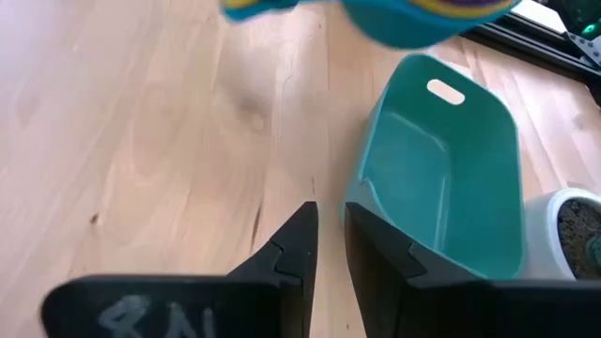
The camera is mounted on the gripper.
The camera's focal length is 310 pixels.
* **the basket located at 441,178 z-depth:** 10in
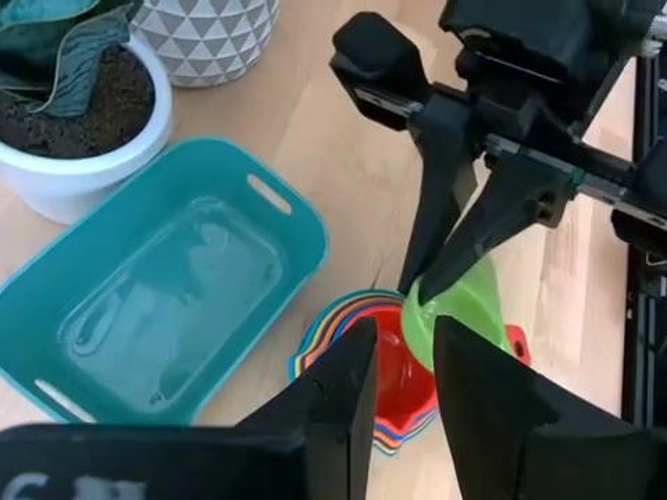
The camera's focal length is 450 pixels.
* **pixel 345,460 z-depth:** 2in
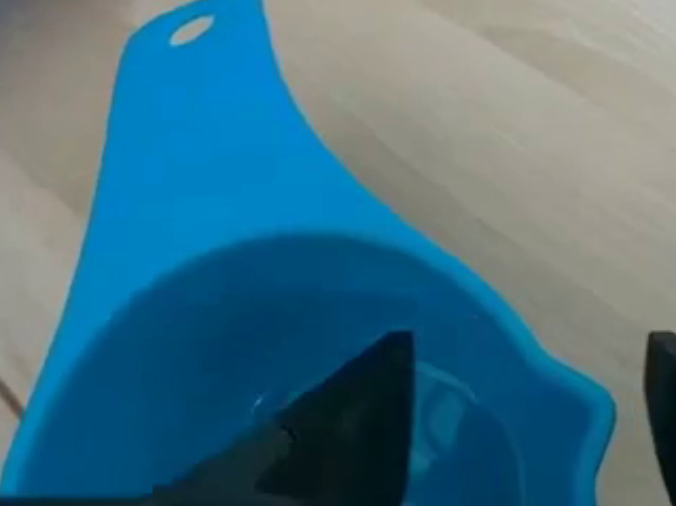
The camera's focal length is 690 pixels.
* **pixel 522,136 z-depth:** 7in
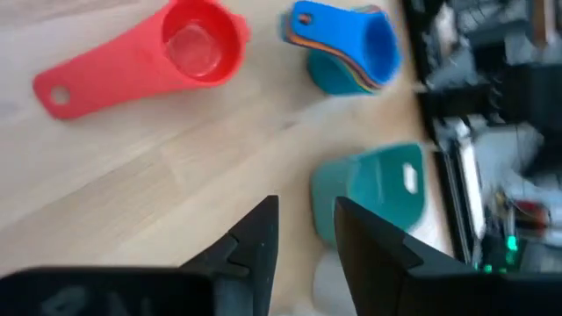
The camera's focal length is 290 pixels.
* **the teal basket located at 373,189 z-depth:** 15in
